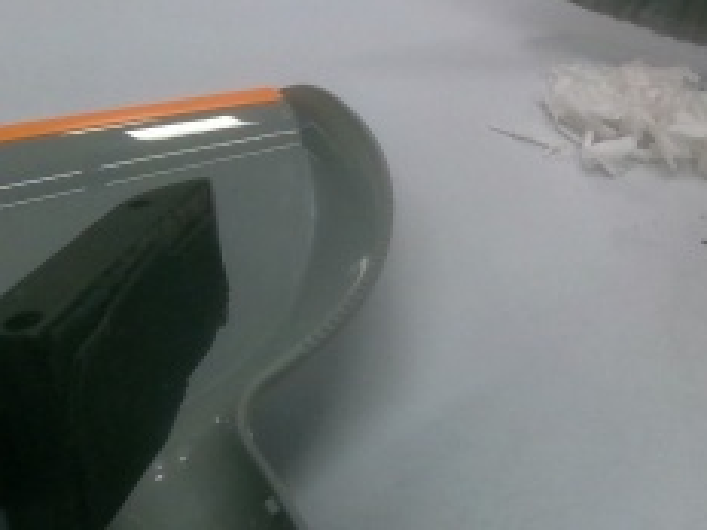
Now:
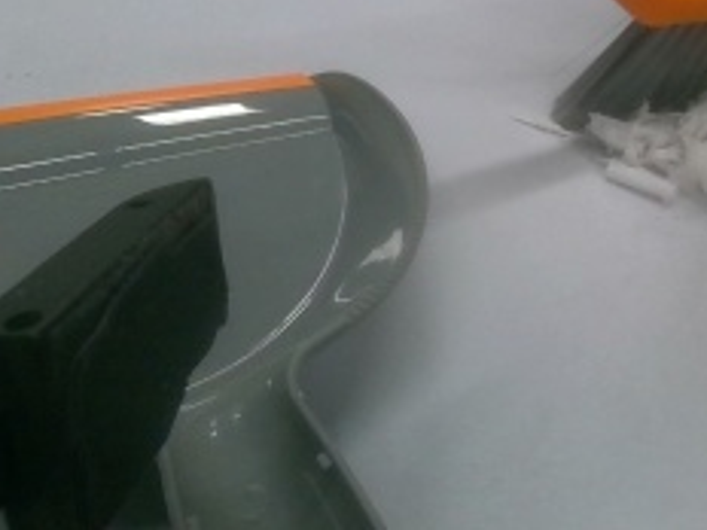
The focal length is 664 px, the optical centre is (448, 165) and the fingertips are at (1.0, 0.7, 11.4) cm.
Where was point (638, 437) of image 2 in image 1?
[618, 455]
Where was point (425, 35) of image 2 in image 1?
[399, 43]
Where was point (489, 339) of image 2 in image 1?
[460, 357]
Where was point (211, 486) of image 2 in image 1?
out of view
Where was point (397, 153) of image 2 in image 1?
[365, 167]
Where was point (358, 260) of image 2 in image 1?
[324, 280]
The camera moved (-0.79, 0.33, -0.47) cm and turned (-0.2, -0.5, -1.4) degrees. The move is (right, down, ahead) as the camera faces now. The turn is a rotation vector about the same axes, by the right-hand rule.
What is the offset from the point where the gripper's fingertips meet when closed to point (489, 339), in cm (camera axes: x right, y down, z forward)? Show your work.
In image 1: (460, 357)
Lens distortion: small
Corrected for the turn = (460, 357) rotated by (0.2, 0.5, 1.4) degrees = (461, 355)
Disparity in x = 461 - 489 = -28 px
Pixels from centre = 461 - 448 = 13 px
Depth = (focal length · move right - pixels from centre · move ahead) / disparity = (664 · (-0.79) - 13 · (-0.47)) / (-28) = (-524.56 - (-6.11)) / (-28) = -518.45 / (-28) = 18.5 cm
Right of the camera = (x - centre x) · depth / focal length = (489 - 448) · 18.5 / 664 = 1.1 cm
Down from the camera = (y - centre y) · depth / focal length = (339 - 165) · 18.5 / 664 = 4.8 cm
From the fingertips = (right, down, depth) - fingertips = (1.1, 4.8, 18.5) - (1.0, 0.7, 11.4) = (0.1, 4.1, 7.1) cm
Between the fingers? no
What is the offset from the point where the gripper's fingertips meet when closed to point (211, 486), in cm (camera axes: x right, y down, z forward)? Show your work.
In image 1: out of view, so can't triangulate
Depth ≈ 13.1 cm
Right of the camera = (x - centre x) · depth / focal length = (211 - 448) · 13.1 / 664 = -4.7 cm
Down from the camera = (y - centre y) · depth / focal length = (486 - 165) · 13.1 / 664 = 6.3 cm
From the fingertips = (right, down, depth) - fingertips = (-4.7, 6.3, 13.1) - (1.0, 0.7, 11.4) = (-5.7, 5.6, 1.7) cm
Between the fingers? no
